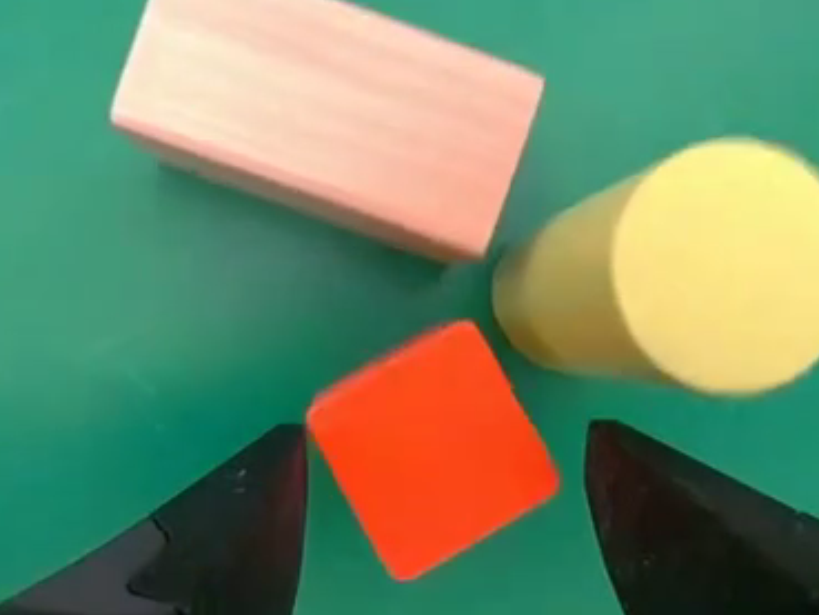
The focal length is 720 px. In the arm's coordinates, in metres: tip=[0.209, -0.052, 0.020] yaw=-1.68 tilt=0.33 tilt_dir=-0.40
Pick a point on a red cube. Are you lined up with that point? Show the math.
Red cube: pixel (433, 445)
Spot straight below the gripper: (441, 458)
Offset right in the picture ≈ -0.003 m
Offset up in the picture ≈ 0.004 m
Picture right, in the arm's axes = (cos(yaw), sin(yaw)) = (cos(-1.68), sin(-1.68)) = (-0.109, -0.994)
Picture up, in the arm's axes = (-sin(yaw), cos(yaw)) = (0.994, -0.109)
Move = offset right · picture right + offset up · picture up = -0.003 · (-0.109, -0.994) + 0.004 · (0.994, -0.109) = (0.004, 0.003) m
New position = tip + move = (0.209, -0.052) + (0.004, 0.003) = (0.213, -0.049) m
Length of the move = √(0.004² + 0.003²) = 0.005 m
Lined up (within 0.02 m)? 0.005 < 0.02, so yes
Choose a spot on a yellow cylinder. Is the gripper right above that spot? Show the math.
Yellow cylinder: pixel (684, 263)
Spot straight below the gripper: (441, 458)
Offset right in the picture ≈ 0.020 m
Offset up in the picture ≈ 0.027 m
Picture right, in the arm's axes = (cos(yaw), sin(yaw)) = (cos(-1.68), sin(-1.68)) = (-0.109, -0.994)
Picture up, in the arm's axes = (-sin(yaw), cos(yaw)) = (0.994, -0.109)
Move = offset right · picture right + offset up · picture up = 0.020 · (-0.109, -0.994) + 0.027 · (0.994, -0.109) = (0.025, -0.023) m
New position = tip + move = (0.209, -0.052) + (0.025, -0.023) = (0.234, -0.075) m
Length of the move = √(0.025² + (-0.023)²) = 0.034 m
Lined up (within 0.02 m)? 0.034 ≥ 0.02, so no
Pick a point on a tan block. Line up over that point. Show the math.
Tan block: pixel (322, 127)
Spot straight below the gripper: (441, 458)
Offset right in the picture ≈ -0.018 m
Offset up in the picture ≈ 0.048 m
Picture right, in the arm's axes = (cos(yaw), sin(yaw)) = (cos(-1.68), sin(-1.68)) = (-0.109, -0.994)
Picture up, in the arm's axes = (-sin(yaw), cos(yaw)) = (0.994, -0.109)
Move = offset right · picture right + offset up · picture up = -0.018 · (-0.109, -0.994) + 0.048 · (0.994, -0.109) = (0.050, 0.013) m
New position = tip + move = (0.209, -0.052) + (0.050, 0.013) = (0.259, -0.039) m
Length of the move = √(0.050² + 0.013²) = 0.052 m
Lined up before the move (within 0.02 m)? 0.052 ≥ 0.02, so no
